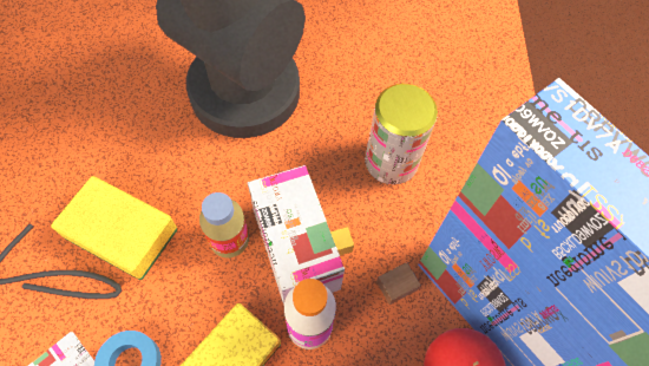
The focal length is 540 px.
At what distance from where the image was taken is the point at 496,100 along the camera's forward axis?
716 millimetres

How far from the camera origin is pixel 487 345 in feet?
1.682

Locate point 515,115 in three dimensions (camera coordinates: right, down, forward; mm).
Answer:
(122, -44, 343)

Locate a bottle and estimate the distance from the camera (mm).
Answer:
[309,313], 461 mm

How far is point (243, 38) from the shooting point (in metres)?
0.528

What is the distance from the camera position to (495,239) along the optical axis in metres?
0.435

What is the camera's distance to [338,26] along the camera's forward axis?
0.765 meters

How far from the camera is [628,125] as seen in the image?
1492mm

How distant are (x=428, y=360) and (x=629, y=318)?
8.53 inches

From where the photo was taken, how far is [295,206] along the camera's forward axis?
1.836 feet

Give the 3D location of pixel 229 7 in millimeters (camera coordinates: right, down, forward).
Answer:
(-89, -165, 510)

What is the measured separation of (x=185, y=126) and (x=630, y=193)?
0.518 meters

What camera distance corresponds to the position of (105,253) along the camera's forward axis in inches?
22.61
